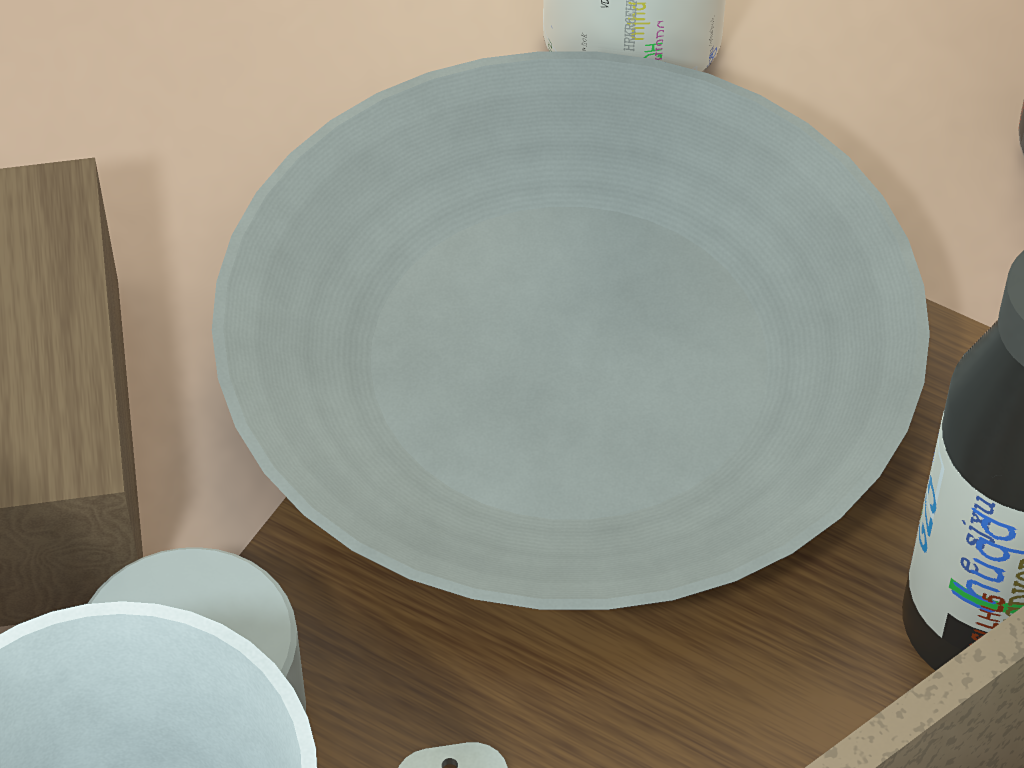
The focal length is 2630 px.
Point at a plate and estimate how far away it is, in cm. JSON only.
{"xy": [570, 330], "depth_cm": 70.8}
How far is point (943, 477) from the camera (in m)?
0.599
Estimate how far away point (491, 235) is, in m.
0.728
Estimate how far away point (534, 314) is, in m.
0.711
